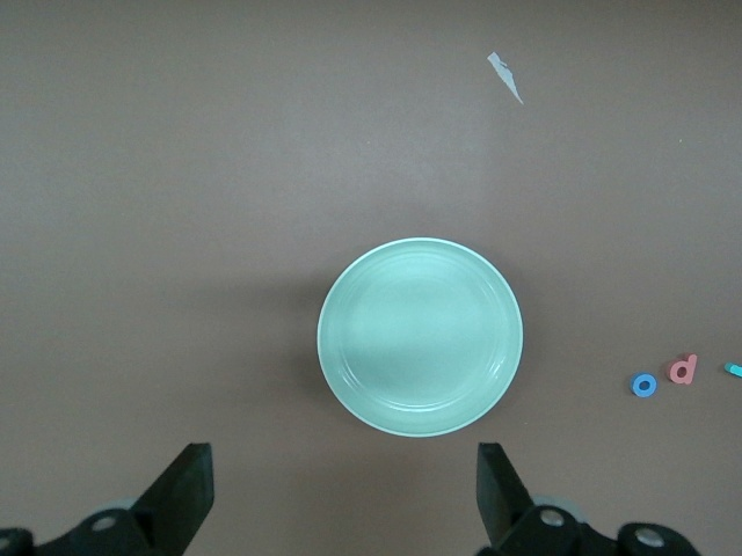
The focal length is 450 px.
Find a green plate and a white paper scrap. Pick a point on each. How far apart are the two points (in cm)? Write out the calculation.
Green plate: at (421, 327), depth ~ 45.2 cm
White paper scrap: at (499, 64), depth ~ 42.4 cm
Difference in the image plane ~ 26.2 cm
Depth difference = 45.2 - 42.4 = 2.8 cm
Distance = sqrt(difference in the image plane**2 + depth difference**2) = sqrt(26.2**2 + 2.8**2) = 26.3 cm
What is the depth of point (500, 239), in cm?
44.6
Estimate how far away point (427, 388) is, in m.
0.460
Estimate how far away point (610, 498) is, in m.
0.485
